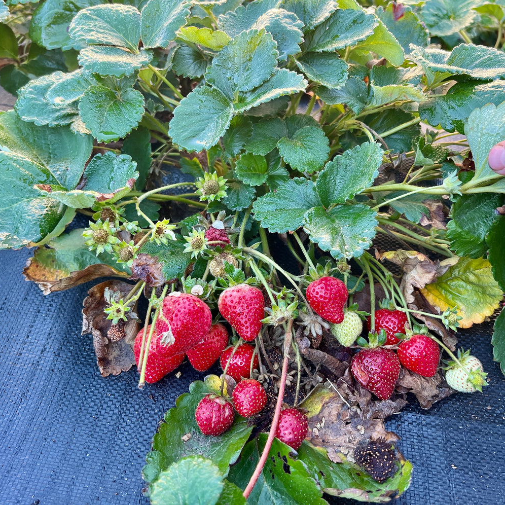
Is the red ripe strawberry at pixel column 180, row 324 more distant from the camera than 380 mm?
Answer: no
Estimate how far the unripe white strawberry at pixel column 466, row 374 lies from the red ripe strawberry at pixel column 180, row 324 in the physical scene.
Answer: 15.1 cm
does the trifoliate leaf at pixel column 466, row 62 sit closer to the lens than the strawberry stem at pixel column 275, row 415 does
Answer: no
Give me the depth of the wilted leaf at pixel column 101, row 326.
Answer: 31.9 cm
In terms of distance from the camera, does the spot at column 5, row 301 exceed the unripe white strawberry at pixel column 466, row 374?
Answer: yes
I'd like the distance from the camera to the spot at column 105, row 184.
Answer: 31.3 cm
